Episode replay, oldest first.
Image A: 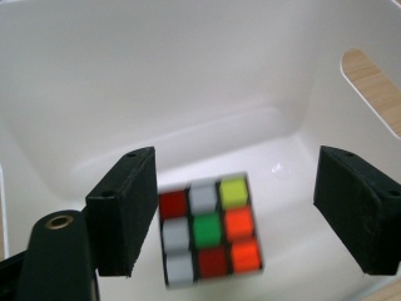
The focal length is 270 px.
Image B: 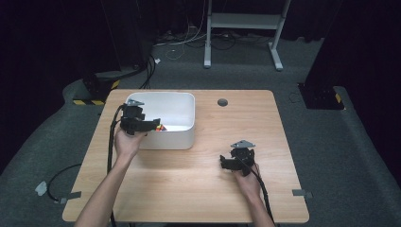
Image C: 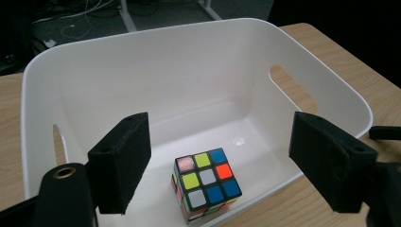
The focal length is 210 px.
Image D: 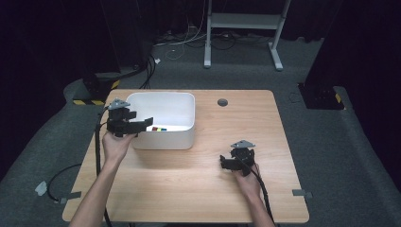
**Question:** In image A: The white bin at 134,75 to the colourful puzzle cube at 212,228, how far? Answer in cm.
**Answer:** Approx. 12.4 cm

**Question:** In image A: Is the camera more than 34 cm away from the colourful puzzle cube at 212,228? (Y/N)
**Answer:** N

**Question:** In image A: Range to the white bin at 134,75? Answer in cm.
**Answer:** Approx. 20.5 cm

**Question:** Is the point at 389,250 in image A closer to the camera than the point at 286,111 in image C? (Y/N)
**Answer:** Y

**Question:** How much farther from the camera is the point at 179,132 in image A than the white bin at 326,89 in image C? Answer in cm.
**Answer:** 6.2 cm

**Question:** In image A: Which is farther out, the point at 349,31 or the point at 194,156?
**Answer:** The point at 194,156

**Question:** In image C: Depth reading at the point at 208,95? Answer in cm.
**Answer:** Approx. 32.0 cm

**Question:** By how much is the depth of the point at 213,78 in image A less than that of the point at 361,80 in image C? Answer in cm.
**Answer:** 21.9 cm

